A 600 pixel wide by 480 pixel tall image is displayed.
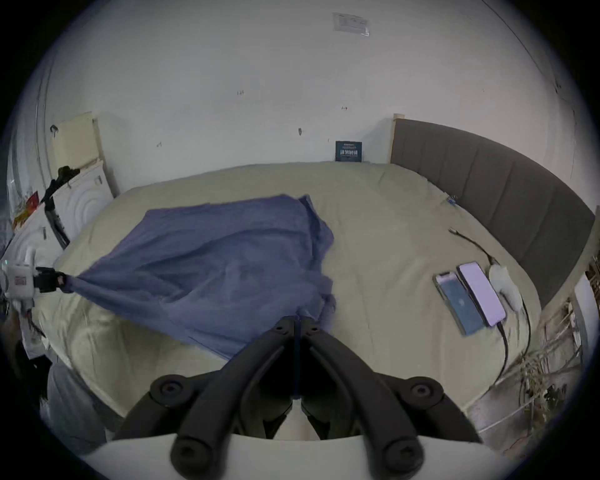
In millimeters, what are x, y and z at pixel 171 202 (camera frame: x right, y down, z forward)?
(-541, -161, 608)

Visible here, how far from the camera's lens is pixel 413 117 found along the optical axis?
85.0cm

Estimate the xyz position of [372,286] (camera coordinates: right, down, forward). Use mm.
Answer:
(126, 80, 288)

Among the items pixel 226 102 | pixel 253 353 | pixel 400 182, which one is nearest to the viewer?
pixel 253 353

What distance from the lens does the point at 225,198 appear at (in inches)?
22.70

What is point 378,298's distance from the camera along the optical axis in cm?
26.7

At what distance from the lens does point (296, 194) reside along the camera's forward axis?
56.9 cm

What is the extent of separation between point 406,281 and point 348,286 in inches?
4.47

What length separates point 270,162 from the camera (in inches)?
40.93

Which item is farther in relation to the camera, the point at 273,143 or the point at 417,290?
the point at 273,143

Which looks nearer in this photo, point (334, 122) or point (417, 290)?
point (417, 290)

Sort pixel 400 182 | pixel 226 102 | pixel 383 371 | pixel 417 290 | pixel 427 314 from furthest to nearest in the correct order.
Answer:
pixel 226 102, pixel 400 182, pixel 417 290, pixel 427 314, pixel 383 371

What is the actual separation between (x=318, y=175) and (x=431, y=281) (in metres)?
0.62

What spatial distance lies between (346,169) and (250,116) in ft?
2.12

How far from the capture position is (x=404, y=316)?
237 millimetres

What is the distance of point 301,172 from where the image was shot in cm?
78.7

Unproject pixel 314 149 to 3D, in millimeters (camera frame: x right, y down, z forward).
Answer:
(87, -563, 1012)

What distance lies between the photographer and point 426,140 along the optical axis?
602 millimetres

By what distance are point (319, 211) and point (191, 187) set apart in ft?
2.17

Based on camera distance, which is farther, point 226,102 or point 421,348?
point 226,102

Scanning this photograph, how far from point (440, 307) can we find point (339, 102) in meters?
1.11

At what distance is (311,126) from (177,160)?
916 millimetres

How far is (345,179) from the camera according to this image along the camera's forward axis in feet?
2.23
